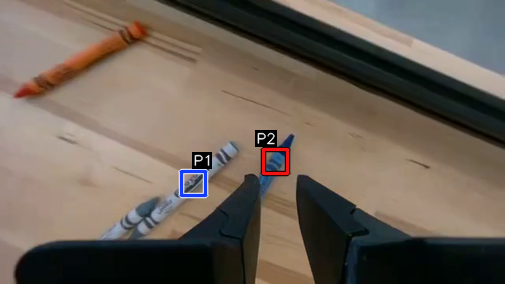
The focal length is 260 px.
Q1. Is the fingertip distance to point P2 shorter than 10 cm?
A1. yes

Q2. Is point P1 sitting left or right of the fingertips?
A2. left

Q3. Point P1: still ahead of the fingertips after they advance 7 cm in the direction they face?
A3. no

